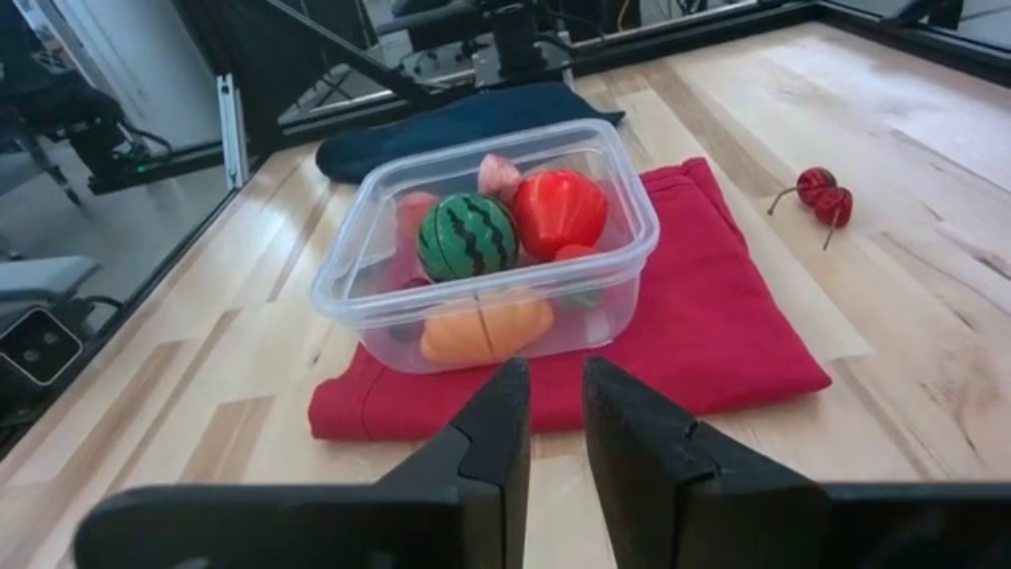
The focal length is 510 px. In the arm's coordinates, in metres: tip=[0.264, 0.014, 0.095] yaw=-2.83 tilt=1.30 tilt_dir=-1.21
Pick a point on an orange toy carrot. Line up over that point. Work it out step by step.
Orange toy carrot: pixel (481, 329)
Going straight down, the gripper lands: below the picture
Error right in the picture: about -0.038 m
Error up in the picture: about 0.112 m
Picture right, in the arm's axes = (cos(yaw), sin(yaw)) = (cos(-2.83), sin(-2.83)) = (-0.952, -0.307)
Picture up, in the arm's axes = (-sin(yaw), cos(yaw)) = (0.307, -0.952)
Move = error right * picture right + error up * picture up = -0.038 * (-0.952, -0.307) + 0.112 * (0.307, -0.952) = (0.071, -0.095) m
Target = tip + move = (0.264, 0.014) + (0.071, -0.095) = (0.335, -0.081) m
Length of the move = sqrt(0.071^2 + (-0.095)^2) = 0.119 m
Lined up already (within 0.02 m)? 0.119 >= 0.02, so no
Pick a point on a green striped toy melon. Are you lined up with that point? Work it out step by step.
Green striped toy melon: pixel (466, 237)
Going straight down, the gripper lands: below the picture
Error right in the picture: about -0.046 m
Error up in the picture: about 0.174 m
Picture right, in the arm's axes = (cos(yaw), sin(yaw)) = (cos(-2.83), sin(-2.83)) = (-0.952, -0.307)
Picture up, in the arm's axes = (-sin(yaw), cos(yaw)) = (0.307, -0.952)
Move = error right * picture right + error up * picture up = -0.046 * (-0.952, -0.307) + 0.174 * (0.307, -0.952) = (0.097, -0.152) m
Target = tip + move = (0.264, 0.014) + (0.097, -0.152) = (0.361, -0.138) m
Length of the move = sqrt(0.097^2 + (-0.152)^2) = 0.180 m
Lined up (within 0.02 m)? 0.180 >= 0.02, so no
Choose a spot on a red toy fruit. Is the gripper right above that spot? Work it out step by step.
Red toy fruit: pixel (556, 212)
Going straight down, the gripper lands: below the picture
Error right in the picture: about 0.007 m
Error up in the picture: about 0.195 m
Picture right, in the arm's axes = (cos(yaw), sin(yaw)) = (cos(-2.83), sin(-2.83)) = (-0.952, -0.307)
Picture up, in the arm's axes = (-sin(yaw), cos(yaw)) = (0.307, -0.952)
Move = error right * picture right + error up * picture up = 0.007 * (-0.952, -0.307) + 0.195 * (0.307, -0.952) = (0.053, -0.188) m
Target = tip + move = (0.264, 0.014) + (0.053, -0.188) = (0.317, -0.174) m
Length of the move = sqrt(0.053^2 + (-0.188)^2) = 0.195 m
Lined up (within 0.02 m)? 0.195 >= 0.02, so no
